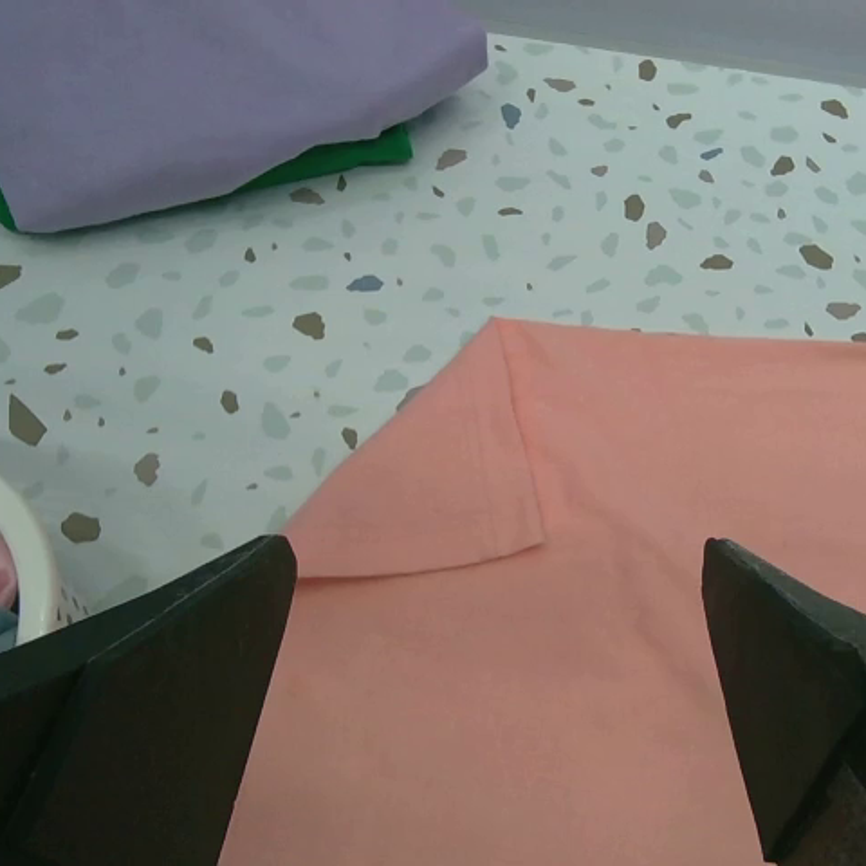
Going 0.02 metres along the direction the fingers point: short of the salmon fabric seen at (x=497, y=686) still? Yes
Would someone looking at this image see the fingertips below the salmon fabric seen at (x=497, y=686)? No
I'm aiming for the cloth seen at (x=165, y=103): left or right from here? Left
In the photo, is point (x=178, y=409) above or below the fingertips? Above
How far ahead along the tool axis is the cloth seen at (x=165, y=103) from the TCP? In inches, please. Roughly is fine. 11 inches
